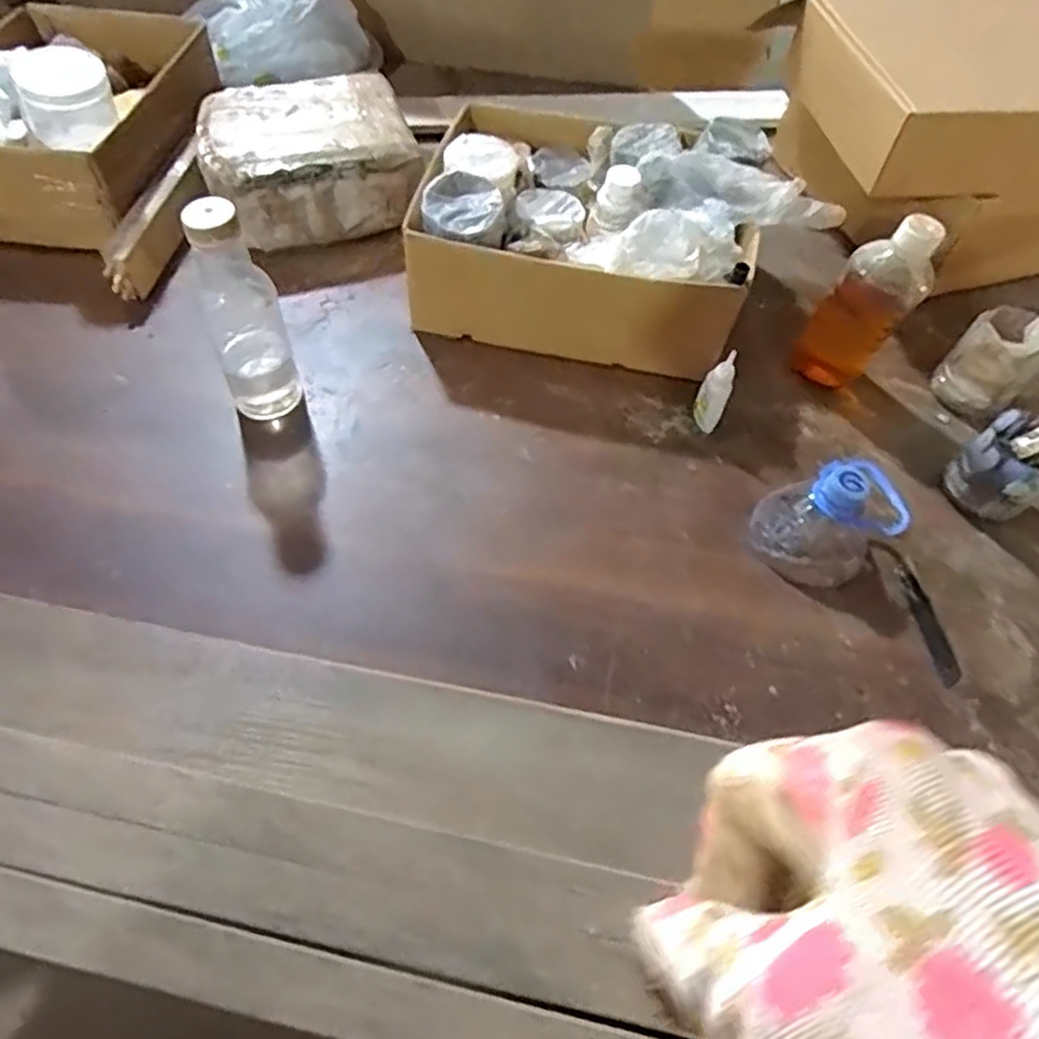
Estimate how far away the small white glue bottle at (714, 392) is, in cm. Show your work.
Endpoints: (734, 349), (701, 433)
Real span ≈ 8.3 cm
Apparent span = sqrt((734 - 701)^2 + (433 - 349)^2) = 90 px
Focal length ≈ 720 px
Depth = focal length * real span / apparent span = 720 * 8.3 / 90 = 66.4 cm
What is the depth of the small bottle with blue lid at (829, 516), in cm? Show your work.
Endpoints: (762, 562), (897, 488)
Real span ≈ 12.4 cm
Apparent span = sqrt((897 - 762)^2 + (562 - 488)^2) = 154 px
Depth = focal length * real span / apparent span = 720 * 12.4 / 154 = 58.0 cm
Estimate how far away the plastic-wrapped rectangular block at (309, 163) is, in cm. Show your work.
Endpoints: (196, 158), (424, 158)
Real span ≈ 27.5 cm
Apparent span = 424 - 196 = 228 px
Depth = focal length * real span / apparent span = 720 * 27.5 / 228 = 86.8 cm
